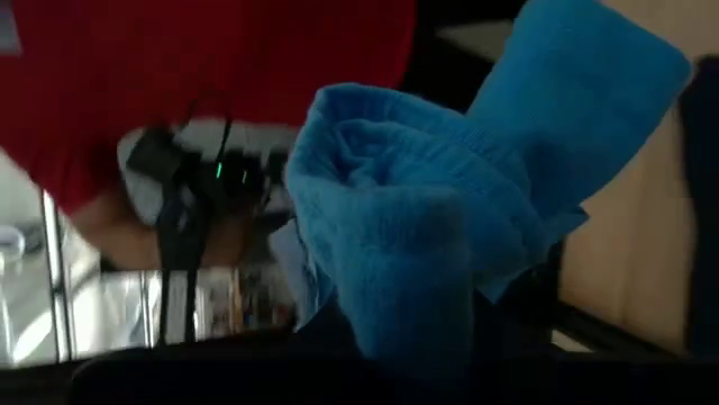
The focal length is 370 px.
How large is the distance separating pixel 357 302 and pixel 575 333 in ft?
1.073

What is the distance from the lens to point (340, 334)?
6.1cm

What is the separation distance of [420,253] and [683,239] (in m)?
0.282

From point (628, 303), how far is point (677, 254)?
0.055 metres

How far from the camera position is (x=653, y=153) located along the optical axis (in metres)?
0.264

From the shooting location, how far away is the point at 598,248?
1.010 feet

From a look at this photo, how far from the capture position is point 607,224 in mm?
299

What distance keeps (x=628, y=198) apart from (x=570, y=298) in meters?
0.108

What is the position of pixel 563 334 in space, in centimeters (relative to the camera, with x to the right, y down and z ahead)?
(17.9, 11.6, 32.4)

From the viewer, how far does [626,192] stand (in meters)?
0.283

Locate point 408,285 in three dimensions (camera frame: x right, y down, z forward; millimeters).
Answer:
(8, 14, 62)

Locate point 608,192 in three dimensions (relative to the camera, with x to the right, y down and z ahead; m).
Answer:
(0.201, -0.010, 0.297)

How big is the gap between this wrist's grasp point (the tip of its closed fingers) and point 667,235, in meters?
0.255

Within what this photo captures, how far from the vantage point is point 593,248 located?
1.025ft

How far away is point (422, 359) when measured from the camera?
0.062 meters

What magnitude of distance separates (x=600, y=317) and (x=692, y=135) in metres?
0.158

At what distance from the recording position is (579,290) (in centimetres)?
32.7

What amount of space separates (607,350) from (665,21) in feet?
0.812

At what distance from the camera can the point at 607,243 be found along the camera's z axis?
0.985ft
